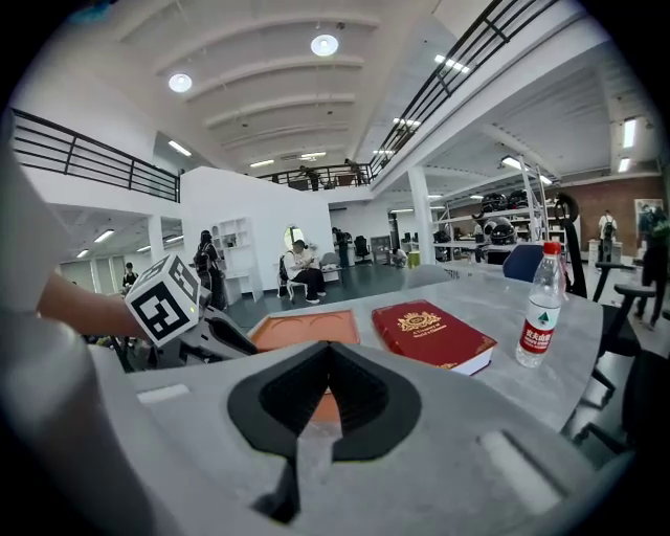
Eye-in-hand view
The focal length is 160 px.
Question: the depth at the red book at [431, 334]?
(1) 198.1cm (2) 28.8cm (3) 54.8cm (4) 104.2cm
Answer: 2

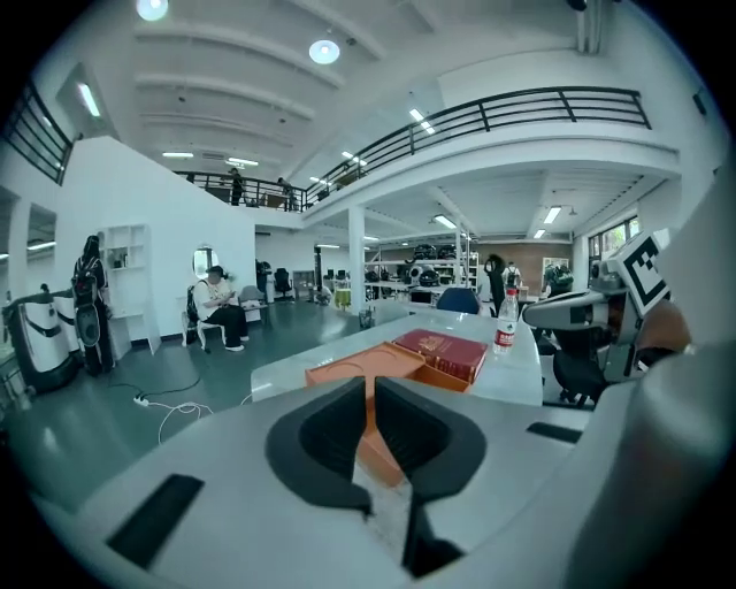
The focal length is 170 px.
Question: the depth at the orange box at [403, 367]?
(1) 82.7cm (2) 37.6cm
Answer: 2

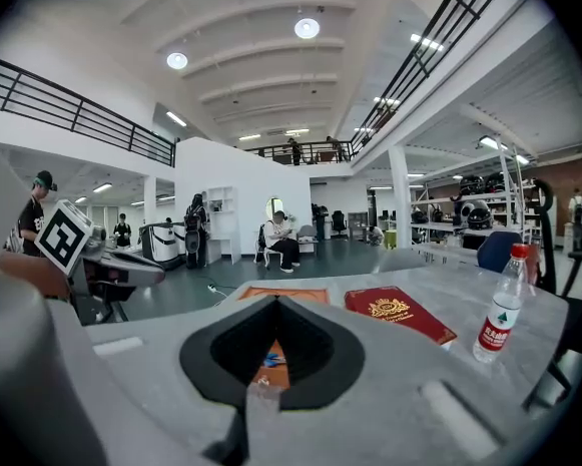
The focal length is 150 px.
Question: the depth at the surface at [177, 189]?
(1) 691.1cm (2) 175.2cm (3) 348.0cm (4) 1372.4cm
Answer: 3

